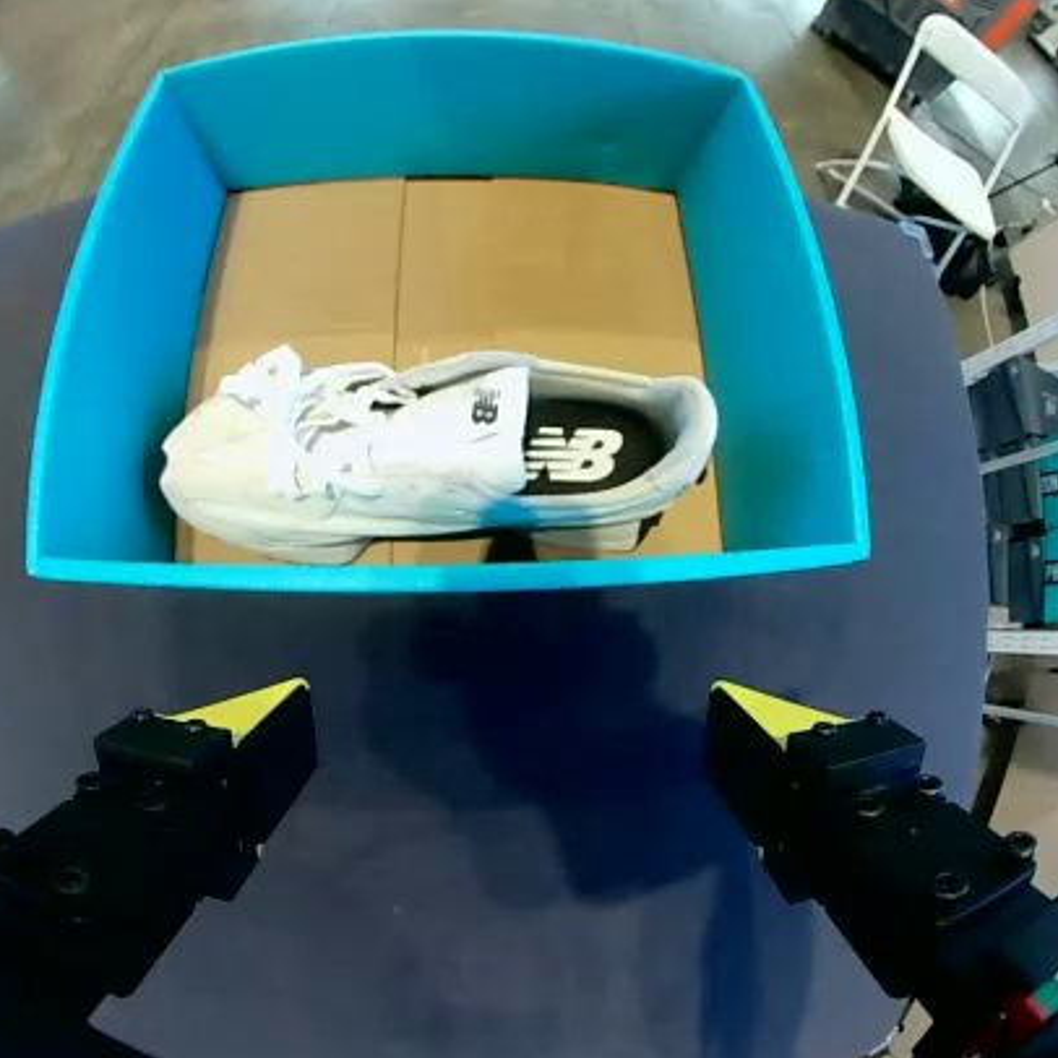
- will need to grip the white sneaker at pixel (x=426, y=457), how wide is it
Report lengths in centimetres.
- Roughly 7.9 cm
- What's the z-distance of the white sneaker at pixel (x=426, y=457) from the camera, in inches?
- Roughly 8.6 in
